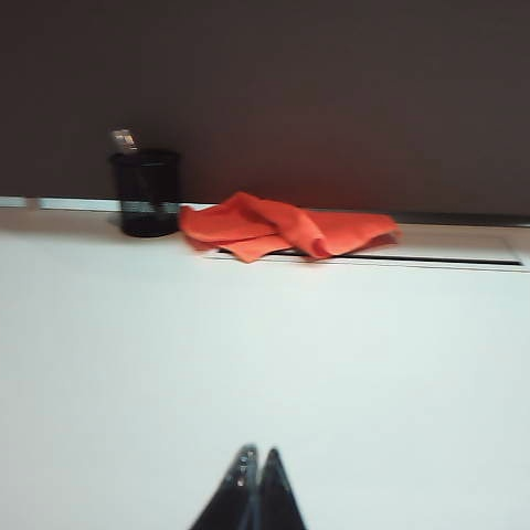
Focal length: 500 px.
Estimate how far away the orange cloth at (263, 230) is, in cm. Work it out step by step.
True size ~ 27.5 cm
Opposite edges: (179, 217), (369, 247)
Size in the image = sqrt((369 - 179)**2 + (247 - 217)**2) = 192 px
Distance from the camera = focal length * true size / size in the image = 500 * 27.5 / 192 = 71.6 cm
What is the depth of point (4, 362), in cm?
42.6
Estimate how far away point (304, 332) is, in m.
0.473
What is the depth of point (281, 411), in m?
0.372
